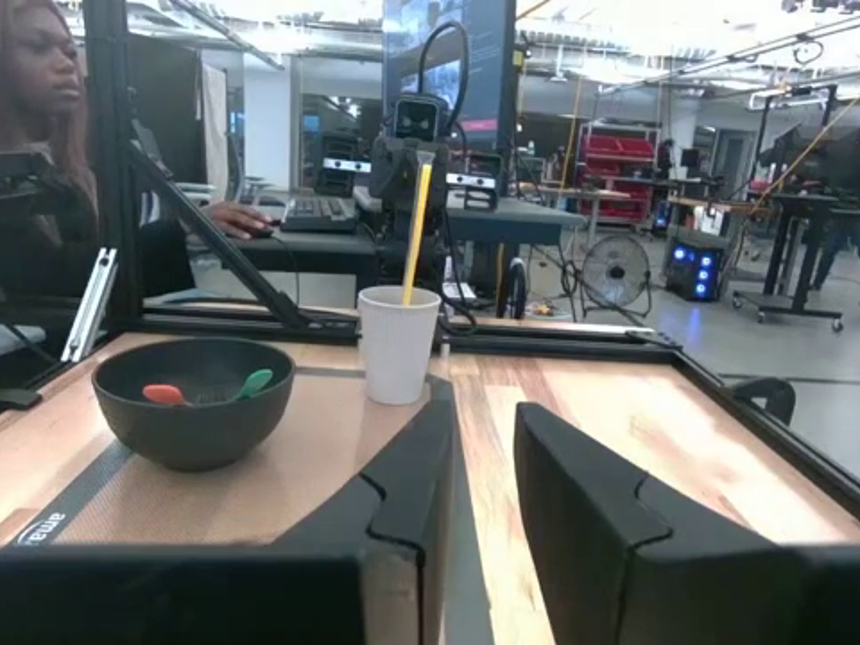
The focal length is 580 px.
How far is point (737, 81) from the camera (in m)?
5.384
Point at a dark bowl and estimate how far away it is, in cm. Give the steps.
Pixel: (196, 438)
Edges: (101, 404), (285, 404)
Apparent size = 285 - 101 = 184 px
True size: about 12.7 cm
Depth = focal length * true size / apparent size = 580 * 12.7 / 184 = 40.0 cm
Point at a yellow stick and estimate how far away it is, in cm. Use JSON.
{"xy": [425, 167], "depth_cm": 49.9}
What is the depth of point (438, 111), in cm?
57.3
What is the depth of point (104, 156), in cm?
67.5
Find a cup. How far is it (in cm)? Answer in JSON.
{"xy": [398, 325], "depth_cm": 56.3}
